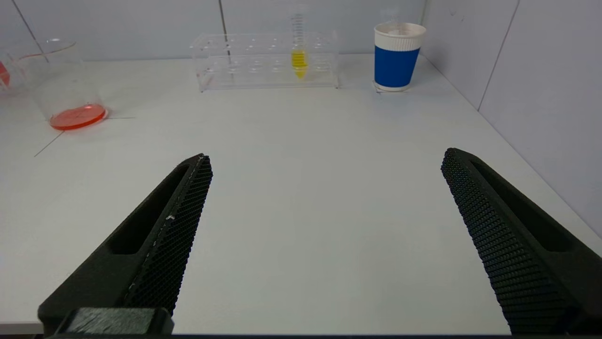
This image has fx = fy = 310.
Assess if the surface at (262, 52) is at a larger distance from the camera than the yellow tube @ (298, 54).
Yes.
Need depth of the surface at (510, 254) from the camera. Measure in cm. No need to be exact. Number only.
8
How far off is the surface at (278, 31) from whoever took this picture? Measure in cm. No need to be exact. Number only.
63
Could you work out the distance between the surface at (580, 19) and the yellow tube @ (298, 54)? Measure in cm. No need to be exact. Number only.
34
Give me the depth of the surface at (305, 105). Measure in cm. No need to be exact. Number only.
47
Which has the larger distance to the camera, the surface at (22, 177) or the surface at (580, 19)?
surface at (22, 177)
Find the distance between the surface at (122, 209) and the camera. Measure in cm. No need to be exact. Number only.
30
